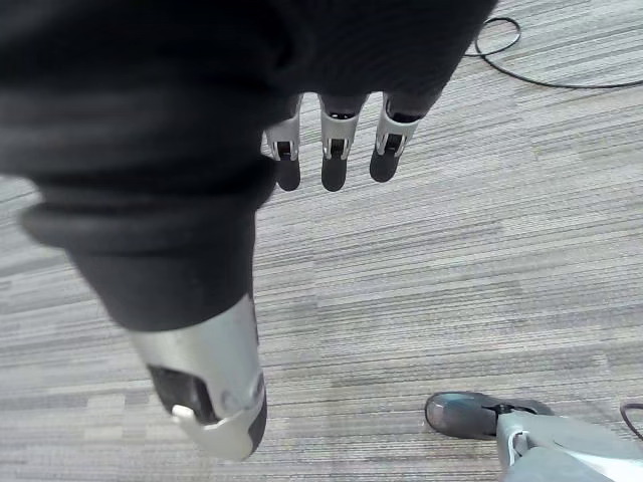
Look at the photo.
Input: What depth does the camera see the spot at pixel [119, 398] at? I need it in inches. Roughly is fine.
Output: Depth: 28 in.
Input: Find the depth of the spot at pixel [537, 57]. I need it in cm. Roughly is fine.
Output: 65 cm, roughly.
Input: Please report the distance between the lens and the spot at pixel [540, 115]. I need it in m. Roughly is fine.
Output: 0.63 m, roughly.
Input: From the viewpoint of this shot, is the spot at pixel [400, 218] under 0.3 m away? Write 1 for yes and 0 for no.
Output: 0
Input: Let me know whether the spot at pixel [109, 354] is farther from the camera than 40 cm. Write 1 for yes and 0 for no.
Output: 1
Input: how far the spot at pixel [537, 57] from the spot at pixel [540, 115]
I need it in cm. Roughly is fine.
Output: Around 14 cm, point to point.
